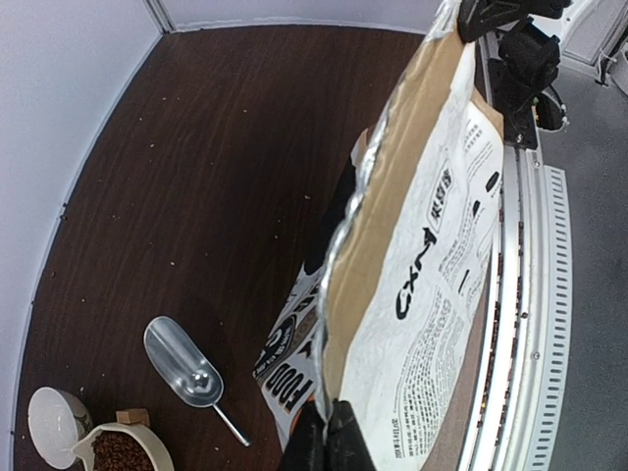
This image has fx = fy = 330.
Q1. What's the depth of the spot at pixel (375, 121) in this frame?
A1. 0.463 m.

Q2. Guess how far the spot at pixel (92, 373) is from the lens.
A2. 0.383 m.

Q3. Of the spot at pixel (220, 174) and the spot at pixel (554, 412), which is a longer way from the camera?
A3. The spot at pixel (220, 174).

